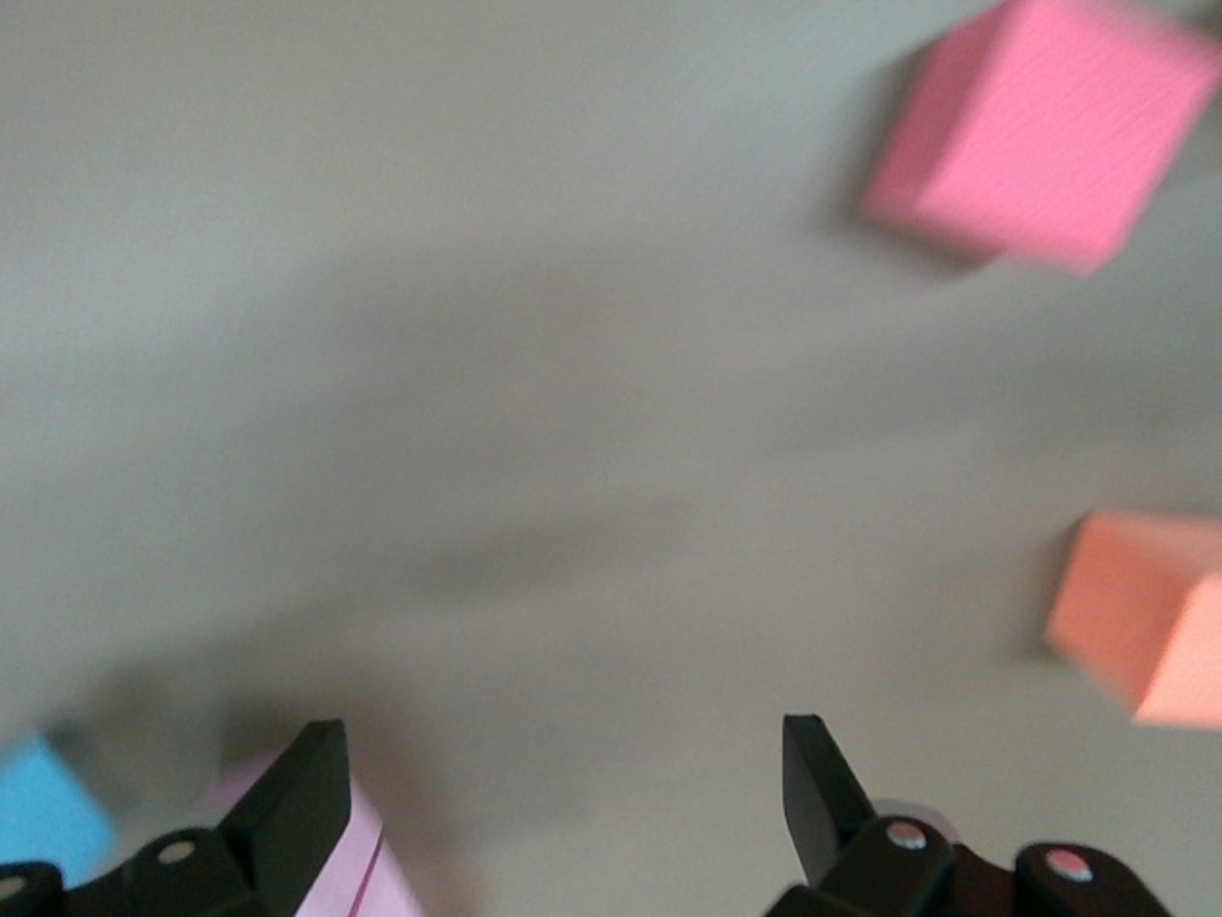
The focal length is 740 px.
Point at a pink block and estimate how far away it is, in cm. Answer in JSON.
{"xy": [1051, 113], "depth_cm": 21.7}
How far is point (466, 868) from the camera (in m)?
0.382
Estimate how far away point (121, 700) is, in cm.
34.7
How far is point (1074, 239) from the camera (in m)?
0.227
